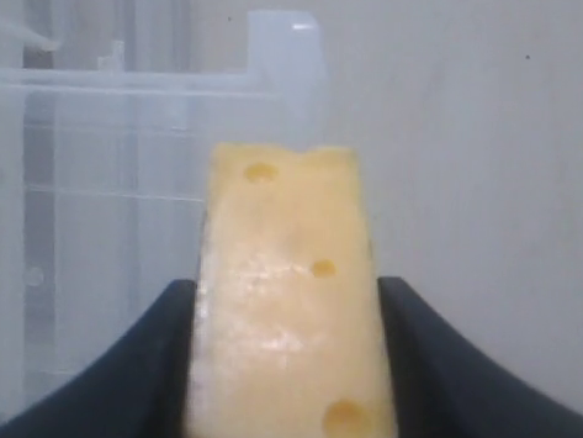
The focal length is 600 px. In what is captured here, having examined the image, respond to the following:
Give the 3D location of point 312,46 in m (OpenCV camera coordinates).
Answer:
(0.013, -0.108, 0.379)

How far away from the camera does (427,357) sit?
90mm

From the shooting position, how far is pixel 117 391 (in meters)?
0.080

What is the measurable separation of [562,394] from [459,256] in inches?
3.54

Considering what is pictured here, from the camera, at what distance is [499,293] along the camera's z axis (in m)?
0.343

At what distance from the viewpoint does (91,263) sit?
11.56 inches

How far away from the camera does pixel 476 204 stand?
1.145 ft

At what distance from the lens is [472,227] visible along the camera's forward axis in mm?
349

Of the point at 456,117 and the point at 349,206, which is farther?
the point at 456,117

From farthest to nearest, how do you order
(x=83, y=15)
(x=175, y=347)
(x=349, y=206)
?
(x=83, y=15) > (x=349, y=206) > (x=175, y=347)

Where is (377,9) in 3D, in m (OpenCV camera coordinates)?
(0.052, -0.127, 0.370)

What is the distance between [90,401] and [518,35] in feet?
1.107

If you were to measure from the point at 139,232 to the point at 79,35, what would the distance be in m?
0.106

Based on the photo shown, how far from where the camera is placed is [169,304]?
109mm

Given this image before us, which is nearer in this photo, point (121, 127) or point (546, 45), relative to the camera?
point (121, 127)

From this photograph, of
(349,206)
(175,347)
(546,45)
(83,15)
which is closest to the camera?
(175,347)

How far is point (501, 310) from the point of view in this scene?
1.124 feet

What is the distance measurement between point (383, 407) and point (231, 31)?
1.139 ft

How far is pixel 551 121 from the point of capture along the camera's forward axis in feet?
1.122

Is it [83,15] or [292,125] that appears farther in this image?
[292,125]

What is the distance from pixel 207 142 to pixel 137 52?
78 millimetres

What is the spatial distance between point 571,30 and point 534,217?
10.6 centimetres

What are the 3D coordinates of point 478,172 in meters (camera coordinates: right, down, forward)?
(0.107, -0.027, 0.350)
